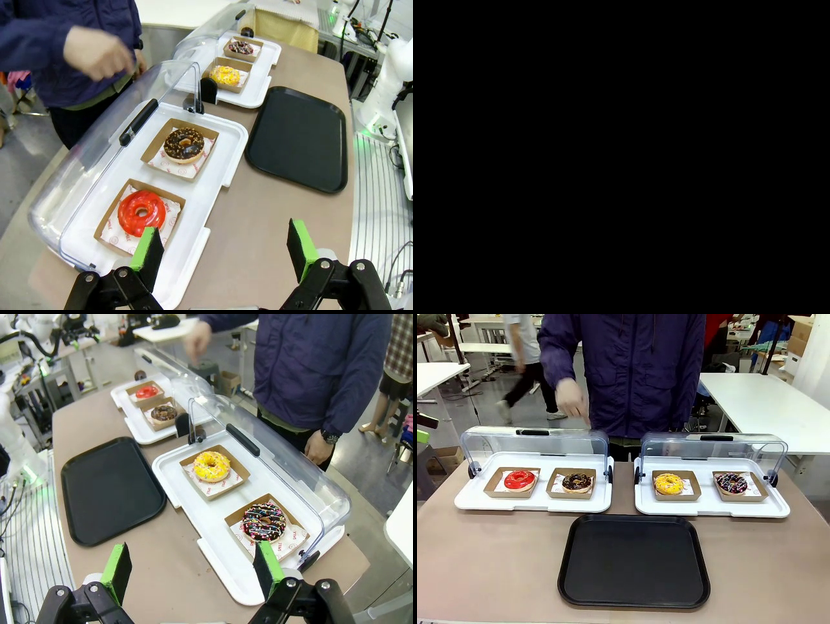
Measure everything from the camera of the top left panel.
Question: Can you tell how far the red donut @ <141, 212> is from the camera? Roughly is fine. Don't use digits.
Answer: Seventeen inches.

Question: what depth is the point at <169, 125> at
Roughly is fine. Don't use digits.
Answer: Twenty-two inches.

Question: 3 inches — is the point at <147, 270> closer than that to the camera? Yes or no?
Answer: No.

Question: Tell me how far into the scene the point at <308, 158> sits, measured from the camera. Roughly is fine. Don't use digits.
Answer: Twenty-two inches.

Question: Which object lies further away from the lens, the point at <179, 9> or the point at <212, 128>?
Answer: The point at <179, 9>.

